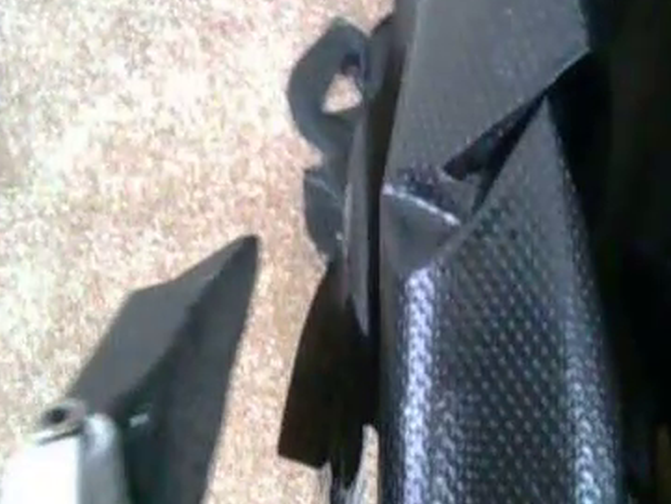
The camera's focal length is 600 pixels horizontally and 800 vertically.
Prompt: What's the distance to the spot at pixel <197, 183> from the camera position (inches)? Roughly is fine. Leave out the unit.
Response: 14

Prompt: Tell me the distance from the viewpoint to the spot at pixel <214, 196>. I need it in inches. Roughly is fine. Leave out the unit.
Response: 14

Prompt: Please verify whether the lens is less than 7in from the spot at pixel <125, 159>.
Response: No

Prompt: What depth would a depth sensor at the camera report for the spot at pixel <155, 235> (inches)? Roughly is fine. Leave out the unit.
Response: 14

Prompt: The spot at pixel <92, 114>: less than 29in from camera?
Response: Yes

Prompt: How far is the spot at pixel <13, 49> from me, looking through this camera (inches)? Roughly is fine. Leave out the unit.
Response: 15

Prompt: What's the camera's distance to the spot at pixel <272, 497> (inches)? Roughly is fine. Leave out the unit.
Response: 13

